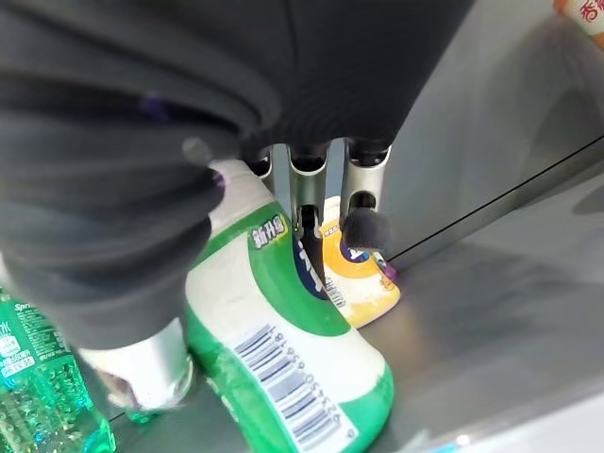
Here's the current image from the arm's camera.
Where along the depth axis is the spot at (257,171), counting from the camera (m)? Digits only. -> 0.123
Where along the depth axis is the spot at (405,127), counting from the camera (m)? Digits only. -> 0.305
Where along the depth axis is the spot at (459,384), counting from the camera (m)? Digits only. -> 0.111
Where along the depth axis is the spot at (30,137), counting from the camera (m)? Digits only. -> 0.040
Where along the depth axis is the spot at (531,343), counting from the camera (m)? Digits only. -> 0.112
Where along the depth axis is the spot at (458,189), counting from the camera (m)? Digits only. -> 0.304
